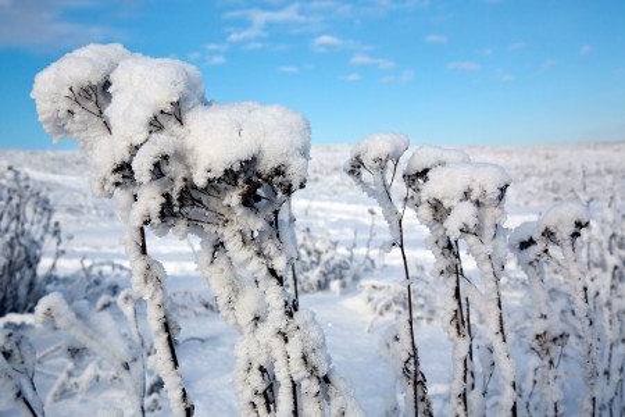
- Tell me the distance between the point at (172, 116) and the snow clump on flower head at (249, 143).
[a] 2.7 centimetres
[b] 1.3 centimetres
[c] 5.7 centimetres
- c
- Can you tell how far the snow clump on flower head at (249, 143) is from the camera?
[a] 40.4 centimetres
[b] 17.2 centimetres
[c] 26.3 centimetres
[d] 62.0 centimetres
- a
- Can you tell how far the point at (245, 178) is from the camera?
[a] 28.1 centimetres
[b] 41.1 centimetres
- b
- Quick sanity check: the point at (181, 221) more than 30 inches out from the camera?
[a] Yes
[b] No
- b
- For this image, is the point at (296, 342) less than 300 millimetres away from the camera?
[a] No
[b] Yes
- a
